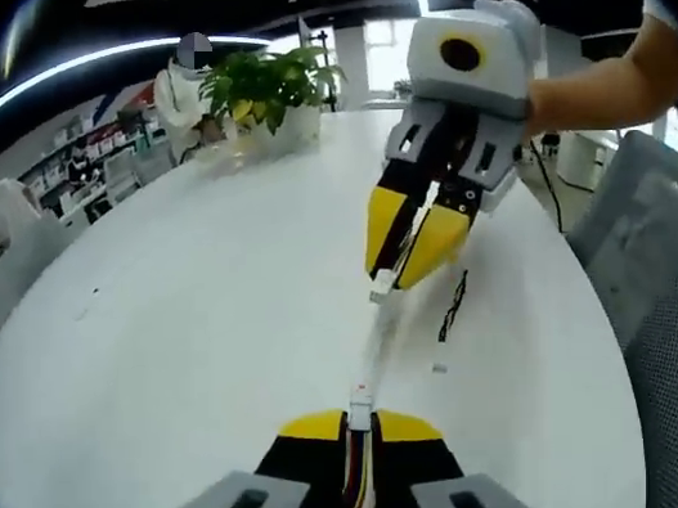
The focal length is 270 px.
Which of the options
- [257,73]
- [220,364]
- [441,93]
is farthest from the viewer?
[257,73]

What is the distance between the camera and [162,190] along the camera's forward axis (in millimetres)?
676

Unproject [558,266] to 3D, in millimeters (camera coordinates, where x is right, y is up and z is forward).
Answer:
(212, -6, 201)

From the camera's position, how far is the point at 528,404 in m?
0.109

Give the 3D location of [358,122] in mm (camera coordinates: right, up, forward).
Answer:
(72, 567, 1073)

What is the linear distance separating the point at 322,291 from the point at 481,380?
136mm

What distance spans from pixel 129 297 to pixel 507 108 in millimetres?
395

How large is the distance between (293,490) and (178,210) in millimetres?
539

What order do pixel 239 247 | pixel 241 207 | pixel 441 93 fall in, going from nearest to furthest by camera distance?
1. pixel 441 93
2. pixel 239 247
3. pixel 241 207

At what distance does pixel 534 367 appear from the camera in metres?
0.128

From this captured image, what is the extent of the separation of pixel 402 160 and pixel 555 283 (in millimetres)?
175

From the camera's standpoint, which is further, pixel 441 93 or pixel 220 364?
pixel 220 364

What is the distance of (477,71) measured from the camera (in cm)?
11.3

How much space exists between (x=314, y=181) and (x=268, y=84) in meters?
0.338

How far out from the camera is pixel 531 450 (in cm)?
8.6

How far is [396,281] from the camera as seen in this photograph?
13.5 cm

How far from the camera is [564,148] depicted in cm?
239.8

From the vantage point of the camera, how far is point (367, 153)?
568 millimetres

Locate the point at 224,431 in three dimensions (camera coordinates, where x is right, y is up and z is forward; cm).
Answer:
(-7.0, -10.0, 12.4)

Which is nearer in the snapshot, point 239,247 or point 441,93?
point 441,93

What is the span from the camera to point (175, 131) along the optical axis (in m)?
1.143

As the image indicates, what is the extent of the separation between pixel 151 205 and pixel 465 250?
27.68 inches
